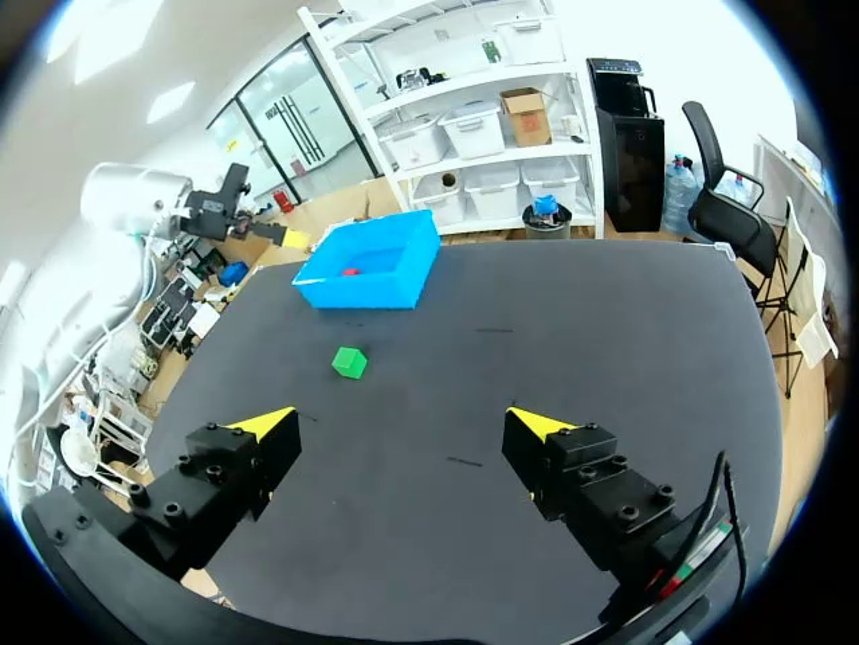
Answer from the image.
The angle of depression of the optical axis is 46 deg.
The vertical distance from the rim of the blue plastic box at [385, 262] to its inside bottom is 7 centimeters.
